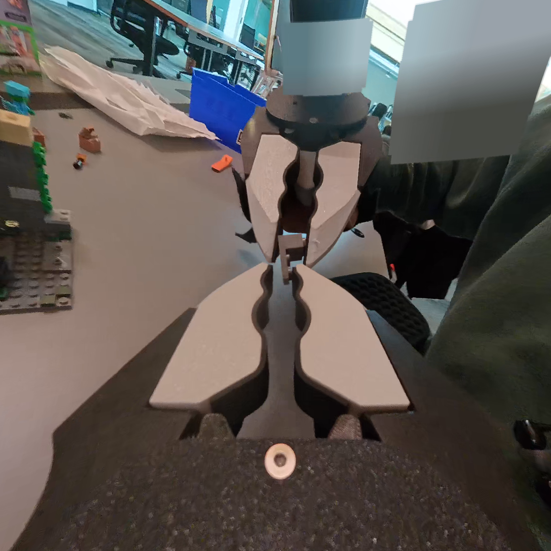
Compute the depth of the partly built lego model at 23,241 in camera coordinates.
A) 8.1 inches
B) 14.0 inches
A)
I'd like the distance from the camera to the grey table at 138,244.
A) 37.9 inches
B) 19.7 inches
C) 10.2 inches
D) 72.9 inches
C)
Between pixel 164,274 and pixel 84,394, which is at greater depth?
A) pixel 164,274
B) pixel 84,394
A)
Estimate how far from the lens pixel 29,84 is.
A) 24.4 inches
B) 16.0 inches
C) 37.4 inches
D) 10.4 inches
B)
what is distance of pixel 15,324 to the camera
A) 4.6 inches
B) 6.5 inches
B)
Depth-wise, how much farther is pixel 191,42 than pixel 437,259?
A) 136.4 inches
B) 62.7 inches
B)
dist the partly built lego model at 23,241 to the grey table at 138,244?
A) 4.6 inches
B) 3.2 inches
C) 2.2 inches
B)
